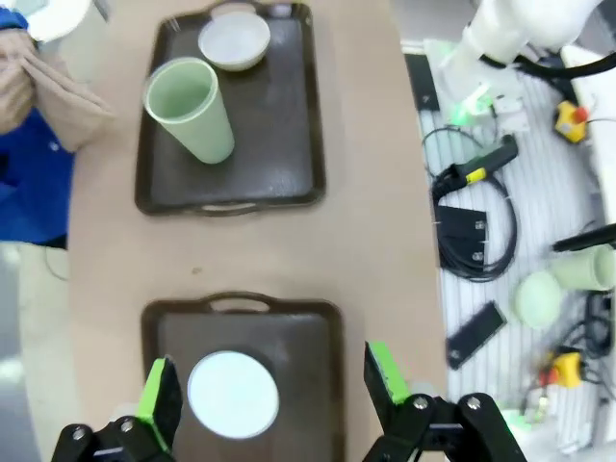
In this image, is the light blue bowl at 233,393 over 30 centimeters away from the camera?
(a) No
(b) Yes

(b) Yes

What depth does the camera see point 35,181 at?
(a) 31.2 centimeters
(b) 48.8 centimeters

(b) 48.8 centimeters

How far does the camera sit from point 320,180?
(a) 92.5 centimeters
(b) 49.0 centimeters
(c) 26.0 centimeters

(b) 49.0 centimeters

